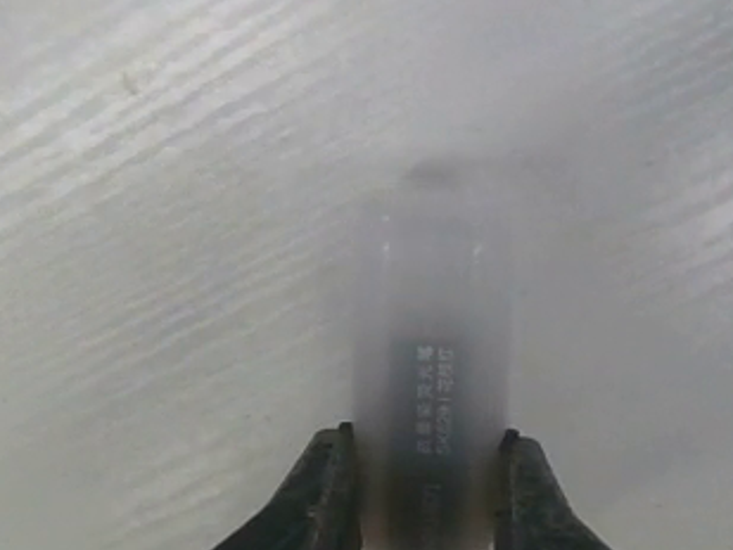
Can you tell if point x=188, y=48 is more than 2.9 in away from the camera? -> Yes
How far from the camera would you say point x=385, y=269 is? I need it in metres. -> 0.151 m
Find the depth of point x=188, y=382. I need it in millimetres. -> 160 mm
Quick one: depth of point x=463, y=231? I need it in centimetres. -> 14.8 cm
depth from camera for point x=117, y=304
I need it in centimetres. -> 15.8 cm
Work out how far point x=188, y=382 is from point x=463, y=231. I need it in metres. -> 0.053 m
